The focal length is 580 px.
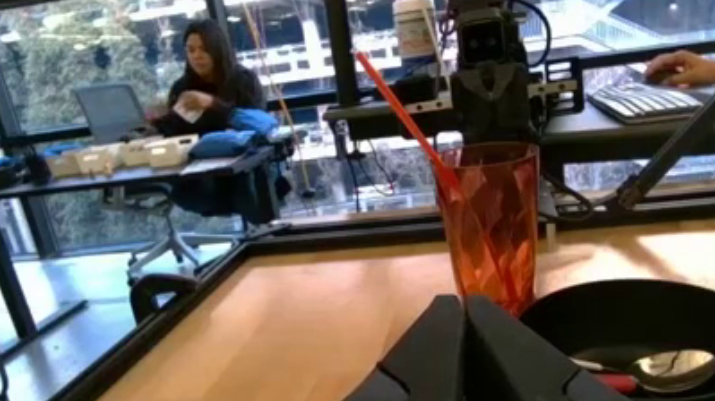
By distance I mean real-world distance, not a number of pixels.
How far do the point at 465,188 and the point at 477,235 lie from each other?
41 millimetres

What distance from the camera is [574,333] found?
42.7 centimetres

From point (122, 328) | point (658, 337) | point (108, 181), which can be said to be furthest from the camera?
point (122, 328)

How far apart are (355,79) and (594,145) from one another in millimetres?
509

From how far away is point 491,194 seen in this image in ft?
1.468

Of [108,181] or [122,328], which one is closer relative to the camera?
[108,181]

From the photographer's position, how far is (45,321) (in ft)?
10.034

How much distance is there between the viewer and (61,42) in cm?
367.3

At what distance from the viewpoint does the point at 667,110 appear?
954 millimetres

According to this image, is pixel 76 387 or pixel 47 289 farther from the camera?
pixel 47 289

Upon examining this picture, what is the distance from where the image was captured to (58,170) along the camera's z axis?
2498 millimetres

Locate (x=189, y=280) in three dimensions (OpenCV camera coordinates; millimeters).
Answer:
(-194, 93, 689)

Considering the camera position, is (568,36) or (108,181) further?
(568,36)

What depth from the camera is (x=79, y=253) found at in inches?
151.82

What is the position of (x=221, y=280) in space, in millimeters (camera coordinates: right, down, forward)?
(-172, 103, 757)

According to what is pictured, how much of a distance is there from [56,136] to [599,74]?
328.2cm

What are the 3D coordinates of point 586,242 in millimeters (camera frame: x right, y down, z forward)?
(277, 51, 675)

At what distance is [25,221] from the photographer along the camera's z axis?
12.641ft

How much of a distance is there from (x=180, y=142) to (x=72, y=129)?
1844mm

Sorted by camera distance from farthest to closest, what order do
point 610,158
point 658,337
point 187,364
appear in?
point 610,158 > point 187,364 > point 658,337

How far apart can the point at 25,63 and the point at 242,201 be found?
2151mm

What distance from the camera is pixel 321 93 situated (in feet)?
11.344

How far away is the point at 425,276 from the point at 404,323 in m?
0.111
